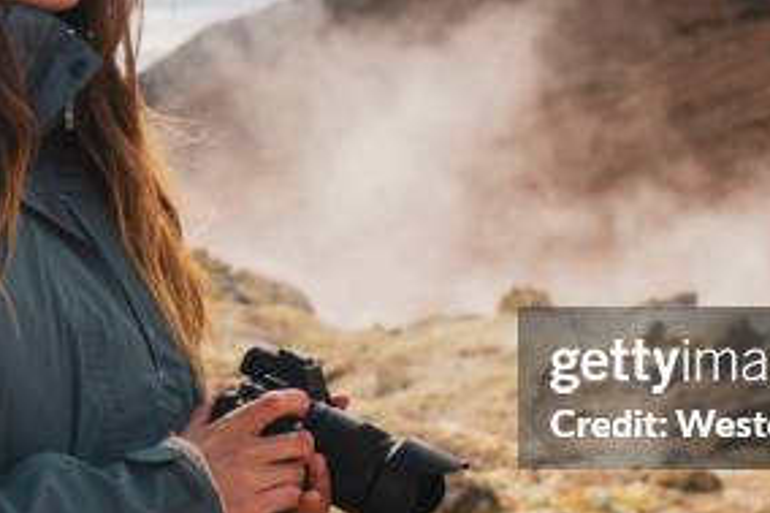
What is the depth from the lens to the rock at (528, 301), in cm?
1137.1
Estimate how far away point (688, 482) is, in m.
6.39
